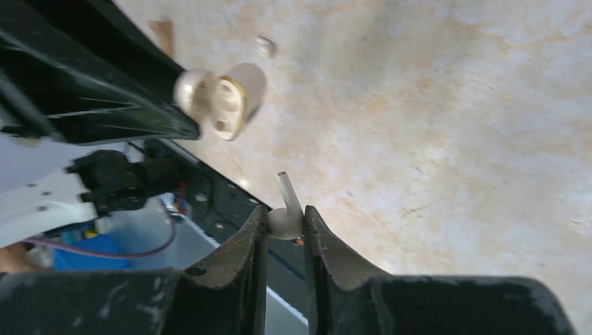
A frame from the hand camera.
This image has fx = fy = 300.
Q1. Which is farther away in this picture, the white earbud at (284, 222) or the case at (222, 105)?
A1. The case.

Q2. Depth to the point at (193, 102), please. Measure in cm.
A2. 16.5 centimeters.

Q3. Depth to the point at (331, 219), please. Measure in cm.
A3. 35.6 centimeters.

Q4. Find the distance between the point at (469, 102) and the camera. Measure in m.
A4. 0.245 meters.

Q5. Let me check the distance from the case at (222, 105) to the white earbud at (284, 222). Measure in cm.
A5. 8.4 centimeters.

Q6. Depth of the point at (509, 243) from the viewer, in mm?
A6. 251 millimeters.

